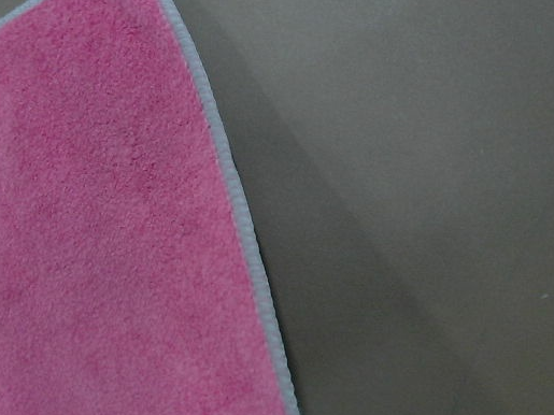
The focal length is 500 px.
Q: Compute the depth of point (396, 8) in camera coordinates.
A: 20.8 centimeters
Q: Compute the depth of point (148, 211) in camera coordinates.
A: 21.7 centimeters
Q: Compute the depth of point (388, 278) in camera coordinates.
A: 19.9 centimeters
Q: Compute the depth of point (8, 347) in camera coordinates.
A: 22.9 centimeters
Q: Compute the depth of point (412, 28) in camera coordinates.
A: 20.6 centimeters
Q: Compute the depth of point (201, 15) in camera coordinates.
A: 22.6 centimeters
